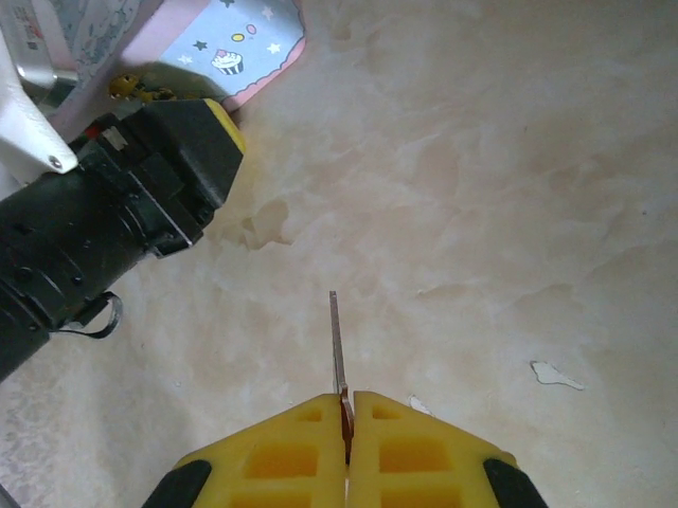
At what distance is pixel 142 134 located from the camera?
0.606 ft

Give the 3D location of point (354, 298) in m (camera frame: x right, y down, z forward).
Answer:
(0.007, 0.019, 0.193)

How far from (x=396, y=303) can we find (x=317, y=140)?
0.098m

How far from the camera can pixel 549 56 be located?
5.88 inches

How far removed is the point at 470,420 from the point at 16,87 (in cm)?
21.9

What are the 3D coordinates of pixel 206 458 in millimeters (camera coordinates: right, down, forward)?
(-21, 31, 64)

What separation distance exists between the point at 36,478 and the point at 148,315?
0.268 meters

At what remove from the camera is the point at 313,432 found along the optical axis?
0.238ft

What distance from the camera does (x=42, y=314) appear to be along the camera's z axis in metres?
0.151

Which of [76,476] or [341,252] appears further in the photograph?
[76,476]

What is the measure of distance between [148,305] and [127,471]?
0.409 feet

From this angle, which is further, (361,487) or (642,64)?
(642,64)

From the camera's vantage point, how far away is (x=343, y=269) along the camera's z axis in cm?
19.9

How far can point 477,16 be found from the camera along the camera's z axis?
6.66 inches

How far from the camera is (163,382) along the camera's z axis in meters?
0.289

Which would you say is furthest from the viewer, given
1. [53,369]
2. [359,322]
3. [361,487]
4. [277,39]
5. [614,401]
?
[53,369]

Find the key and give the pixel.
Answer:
(337, 339)

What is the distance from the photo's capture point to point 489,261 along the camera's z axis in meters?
0.155
